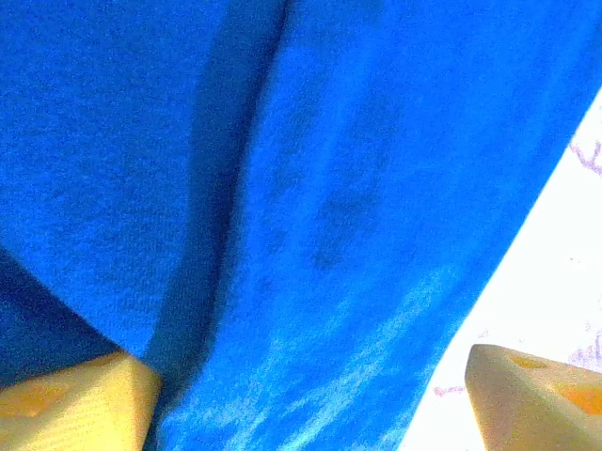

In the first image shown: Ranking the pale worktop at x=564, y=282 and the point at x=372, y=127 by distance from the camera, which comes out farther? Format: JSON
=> {"result": "pale worktop at x=564, y=282"}
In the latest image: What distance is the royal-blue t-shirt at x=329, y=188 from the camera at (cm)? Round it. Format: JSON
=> {"result_cm": 9}
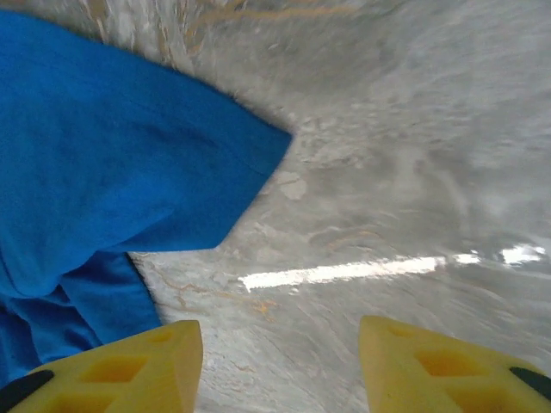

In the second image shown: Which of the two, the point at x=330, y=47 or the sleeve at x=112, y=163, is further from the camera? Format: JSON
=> {"result": "sleeve at x=112, y=163"}
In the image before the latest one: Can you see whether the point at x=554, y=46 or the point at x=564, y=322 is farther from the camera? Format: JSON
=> {"result": "point at x=564, y=322"}
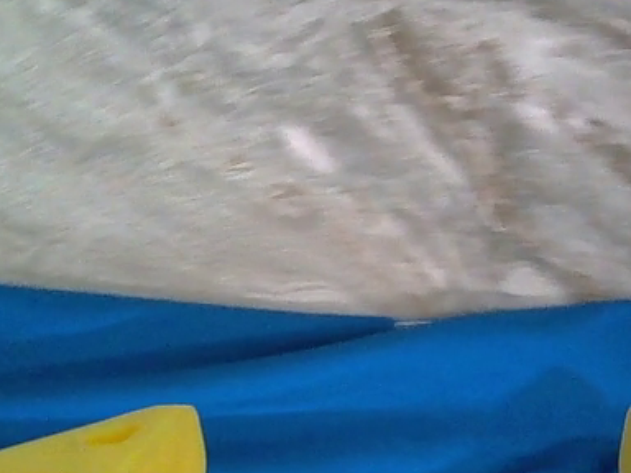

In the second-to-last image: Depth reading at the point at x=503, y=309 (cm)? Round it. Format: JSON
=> {"result_cm": 13}
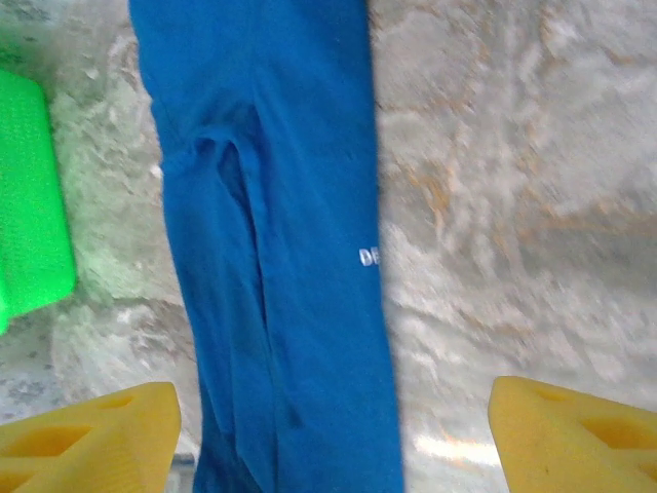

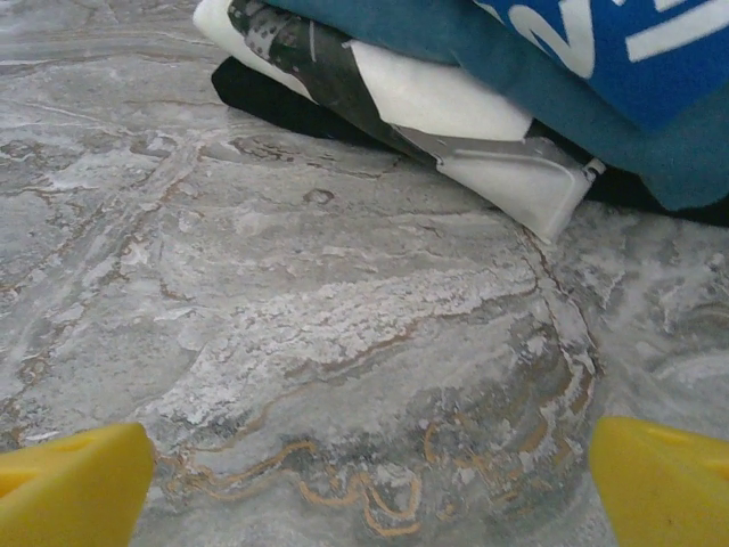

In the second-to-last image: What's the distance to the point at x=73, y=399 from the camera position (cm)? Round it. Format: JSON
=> {"result_cm": 62}
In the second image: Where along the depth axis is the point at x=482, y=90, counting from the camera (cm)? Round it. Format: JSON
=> {"result_cm": 11}
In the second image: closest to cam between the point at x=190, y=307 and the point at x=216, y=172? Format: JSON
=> {"result": "point at x=216, y=172"}
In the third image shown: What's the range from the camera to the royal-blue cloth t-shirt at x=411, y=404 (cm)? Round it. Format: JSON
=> {"result_cm": 32}
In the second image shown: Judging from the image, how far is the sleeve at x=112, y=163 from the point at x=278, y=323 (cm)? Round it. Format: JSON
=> {"result_cm": 11}
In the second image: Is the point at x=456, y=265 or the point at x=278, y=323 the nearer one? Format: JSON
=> {"result": "point at x=456, y=265"}
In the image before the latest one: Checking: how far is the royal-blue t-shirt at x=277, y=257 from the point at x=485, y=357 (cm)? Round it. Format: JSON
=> {"result_cm": 16}
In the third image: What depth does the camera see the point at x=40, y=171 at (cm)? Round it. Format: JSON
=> {"result_cm": 27}
